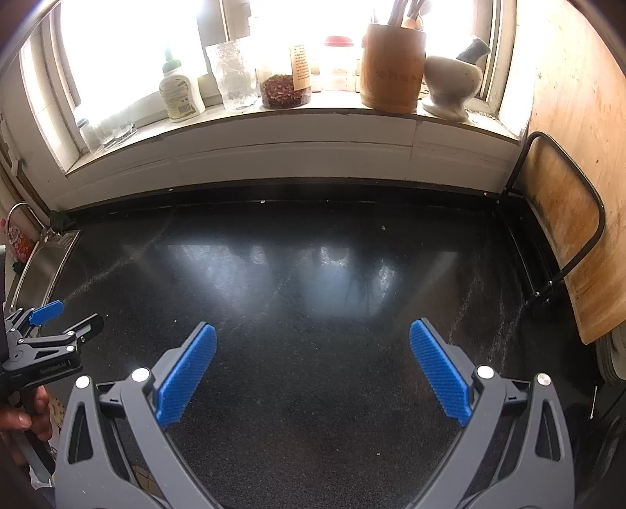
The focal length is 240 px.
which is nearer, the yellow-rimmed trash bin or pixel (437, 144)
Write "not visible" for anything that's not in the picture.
not visible
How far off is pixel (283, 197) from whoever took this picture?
17.0 inches
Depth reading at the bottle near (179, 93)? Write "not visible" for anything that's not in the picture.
11.6 inches
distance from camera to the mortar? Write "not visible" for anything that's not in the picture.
9.6 inches
